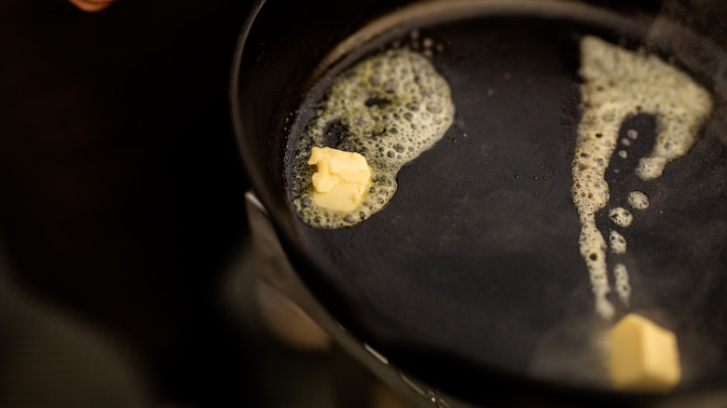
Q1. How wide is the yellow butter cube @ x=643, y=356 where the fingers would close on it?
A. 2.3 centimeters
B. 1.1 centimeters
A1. A

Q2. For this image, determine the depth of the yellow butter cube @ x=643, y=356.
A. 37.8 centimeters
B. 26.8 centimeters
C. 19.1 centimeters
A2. B

